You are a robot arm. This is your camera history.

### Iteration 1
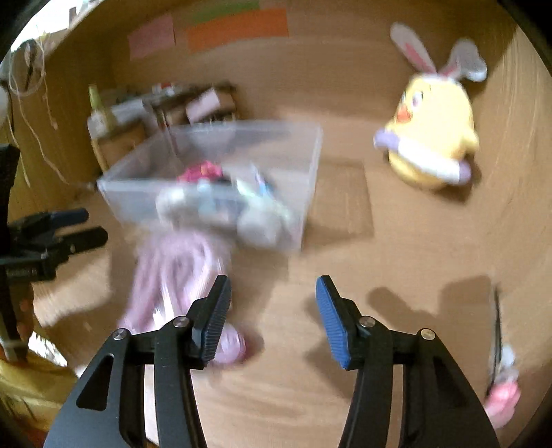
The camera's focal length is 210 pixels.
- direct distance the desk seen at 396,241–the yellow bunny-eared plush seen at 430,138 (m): 0.15
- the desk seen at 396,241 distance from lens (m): 0.21

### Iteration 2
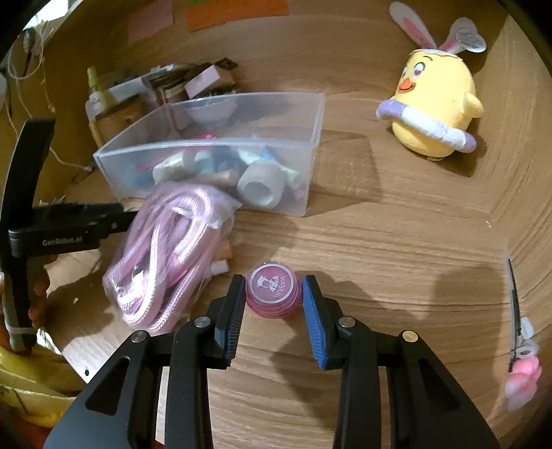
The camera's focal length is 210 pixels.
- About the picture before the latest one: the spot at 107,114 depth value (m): 0.28

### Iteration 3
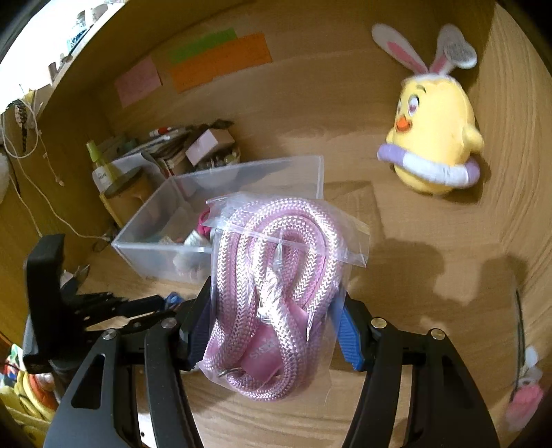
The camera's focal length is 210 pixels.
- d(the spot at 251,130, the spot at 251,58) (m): 0.15
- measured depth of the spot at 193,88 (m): 0.34
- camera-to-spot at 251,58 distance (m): 0.29
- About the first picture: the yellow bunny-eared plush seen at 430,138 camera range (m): 0.20
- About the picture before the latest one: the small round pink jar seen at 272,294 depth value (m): 0.12

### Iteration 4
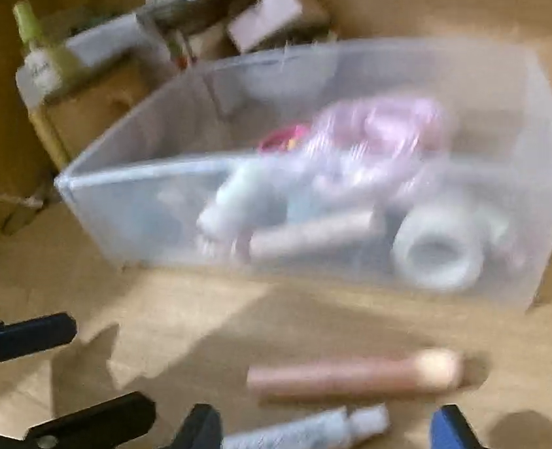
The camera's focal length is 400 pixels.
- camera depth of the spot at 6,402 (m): 0.21
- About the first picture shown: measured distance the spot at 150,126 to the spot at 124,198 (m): 0.20
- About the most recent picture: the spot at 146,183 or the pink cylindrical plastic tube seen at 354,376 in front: pink cylindrical plastic tube seen at 354,376
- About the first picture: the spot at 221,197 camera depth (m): 0.17
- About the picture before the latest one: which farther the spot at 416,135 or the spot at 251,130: spot at 251,130
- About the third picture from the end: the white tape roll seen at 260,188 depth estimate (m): 0.18
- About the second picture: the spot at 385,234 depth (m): 0.17
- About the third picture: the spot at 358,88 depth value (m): 0.29
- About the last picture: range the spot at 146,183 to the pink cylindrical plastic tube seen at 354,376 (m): 0.13
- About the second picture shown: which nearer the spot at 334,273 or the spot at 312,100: spot at 334,273
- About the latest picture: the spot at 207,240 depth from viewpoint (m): 0.21
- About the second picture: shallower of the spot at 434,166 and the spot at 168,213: spot at 168,213
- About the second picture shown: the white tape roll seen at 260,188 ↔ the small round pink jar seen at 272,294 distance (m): 0.09
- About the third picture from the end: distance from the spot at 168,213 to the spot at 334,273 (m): 0.13
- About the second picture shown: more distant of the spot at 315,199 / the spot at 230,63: spot at 230,63
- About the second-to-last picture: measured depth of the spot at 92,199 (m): 0.40
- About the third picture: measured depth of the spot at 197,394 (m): 0.15
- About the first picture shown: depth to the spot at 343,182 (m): 0.29
